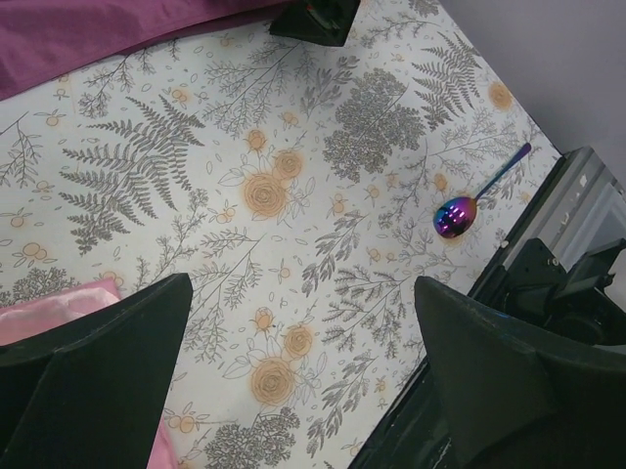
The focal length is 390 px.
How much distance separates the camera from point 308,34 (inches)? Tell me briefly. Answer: Close to 14.8 in.
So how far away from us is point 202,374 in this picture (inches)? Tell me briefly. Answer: 12.7 in, roughly.
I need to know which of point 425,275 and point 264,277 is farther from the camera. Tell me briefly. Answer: Point 425,275 lies farther out.
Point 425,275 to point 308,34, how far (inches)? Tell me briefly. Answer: Best guess: 10.9 in.
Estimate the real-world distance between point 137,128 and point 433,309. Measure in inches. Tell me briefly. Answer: ~12.2 in
